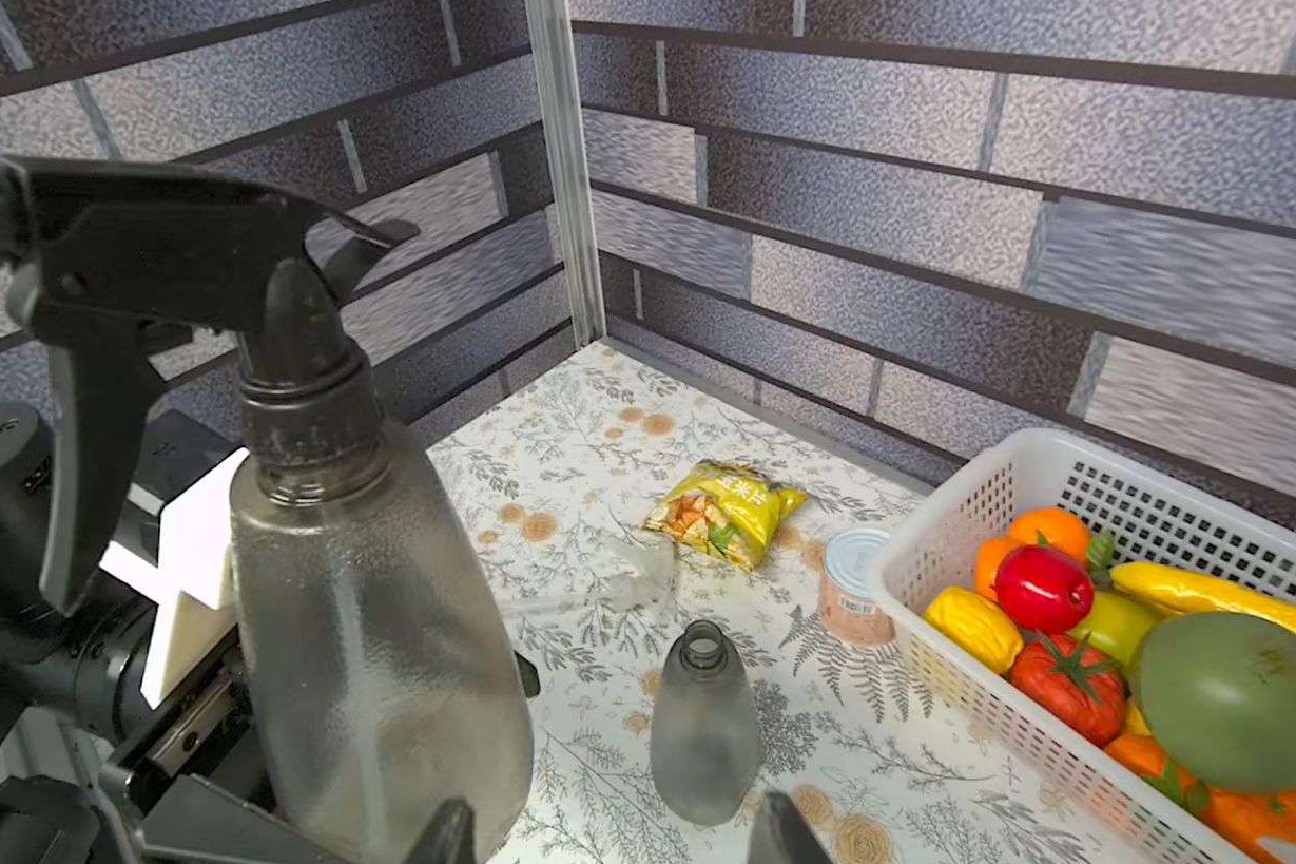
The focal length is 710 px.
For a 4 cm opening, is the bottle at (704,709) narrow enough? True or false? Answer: false
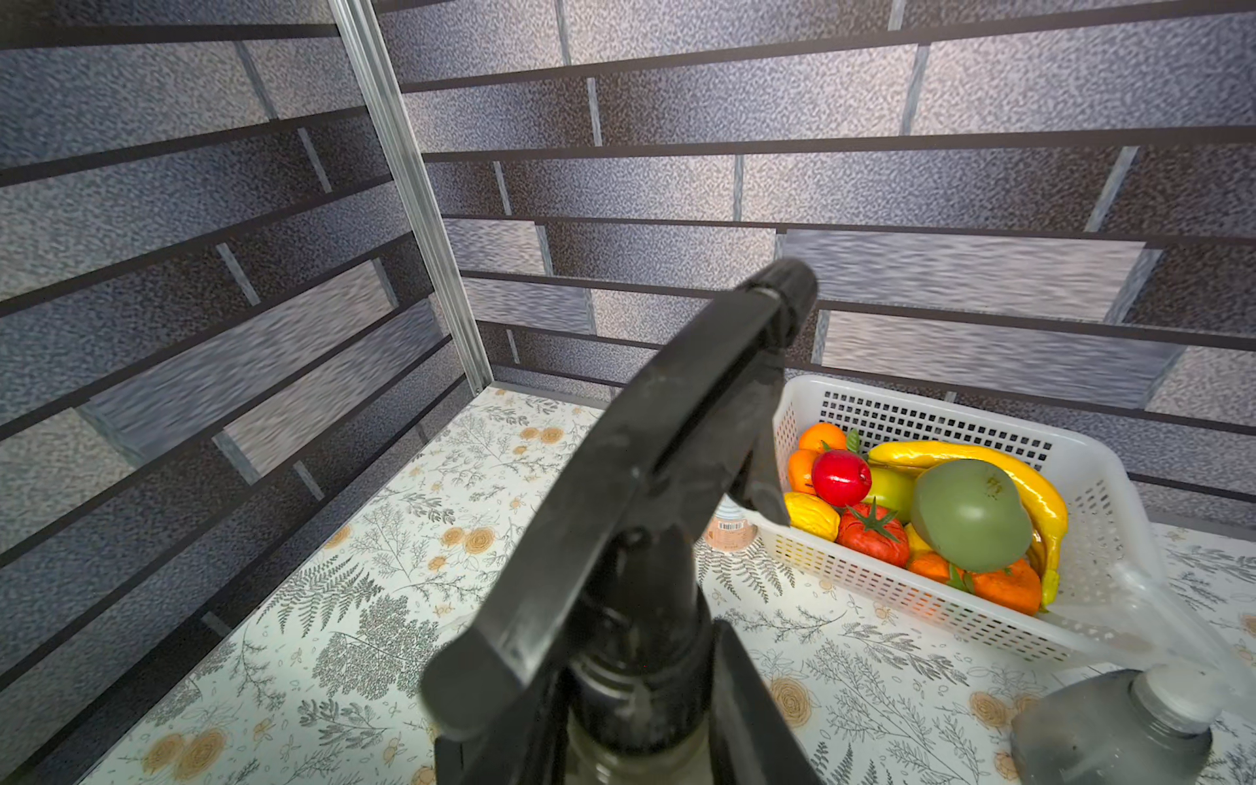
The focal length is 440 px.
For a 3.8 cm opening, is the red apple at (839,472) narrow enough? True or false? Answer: false
